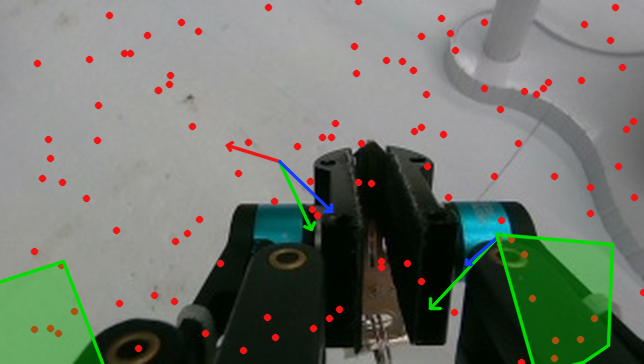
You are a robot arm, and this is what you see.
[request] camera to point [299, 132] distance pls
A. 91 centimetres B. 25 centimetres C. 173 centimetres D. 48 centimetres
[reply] B
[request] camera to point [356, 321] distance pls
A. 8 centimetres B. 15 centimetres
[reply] A
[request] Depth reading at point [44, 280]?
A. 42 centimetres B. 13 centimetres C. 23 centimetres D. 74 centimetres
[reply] C
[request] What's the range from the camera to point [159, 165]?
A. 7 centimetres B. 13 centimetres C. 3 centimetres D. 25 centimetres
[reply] D
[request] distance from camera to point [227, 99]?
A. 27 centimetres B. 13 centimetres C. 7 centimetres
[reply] A
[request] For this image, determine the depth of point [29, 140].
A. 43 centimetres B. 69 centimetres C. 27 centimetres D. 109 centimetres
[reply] C
